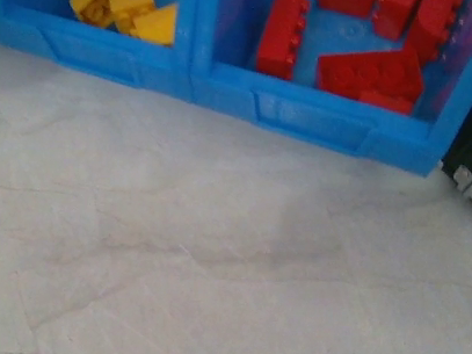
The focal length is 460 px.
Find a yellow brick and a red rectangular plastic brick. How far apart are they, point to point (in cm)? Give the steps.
Yellow brick: at (131, 1), depth ~ 32.9 cm
Red rectangular plastic brick: at (278, 44), depth ~ 30.1 cm
Offset across the image ~ 11.1 cm
Depth offset = 32.9 - 30.1 = 2.8 cm
Distance = sqrt(offset across the image**2 + depth offset**2) = sqrt(11.1**2 + 2.8**2) = 11.4 cm
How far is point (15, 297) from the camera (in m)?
0.30
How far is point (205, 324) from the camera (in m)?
0.28
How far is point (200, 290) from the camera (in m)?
0.28
